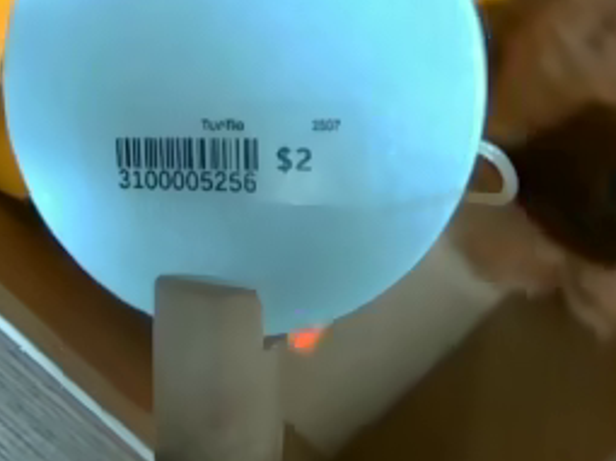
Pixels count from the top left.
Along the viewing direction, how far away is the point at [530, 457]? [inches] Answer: 7.5
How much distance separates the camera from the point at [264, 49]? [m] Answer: 0.071
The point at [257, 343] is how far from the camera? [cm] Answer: 7.8
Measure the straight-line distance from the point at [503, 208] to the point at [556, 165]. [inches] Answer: 1.4
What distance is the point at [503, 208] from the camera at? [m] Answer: 0.196
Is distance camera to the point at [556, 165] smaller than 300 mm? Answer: yep
